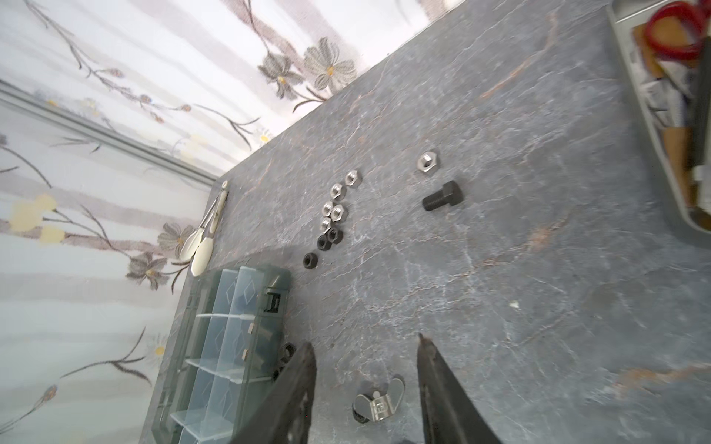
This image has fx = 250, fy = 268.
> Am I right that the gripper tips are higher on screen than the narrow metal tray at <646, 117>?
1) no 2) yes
1)
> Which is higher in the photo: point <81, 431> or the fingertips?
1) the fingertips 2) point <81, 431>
1)
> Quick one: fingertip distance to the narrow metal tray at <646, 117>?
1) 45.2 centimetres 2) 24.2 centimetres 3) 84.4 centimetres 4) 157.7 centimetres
2)
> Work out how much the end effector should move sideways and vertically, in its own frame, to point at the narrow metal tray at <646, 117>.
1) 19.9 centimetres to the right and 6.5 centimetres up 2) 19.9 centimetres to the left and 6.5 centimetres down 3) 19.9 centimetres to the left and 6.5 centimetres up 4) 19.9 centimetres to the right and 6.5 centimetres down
1)
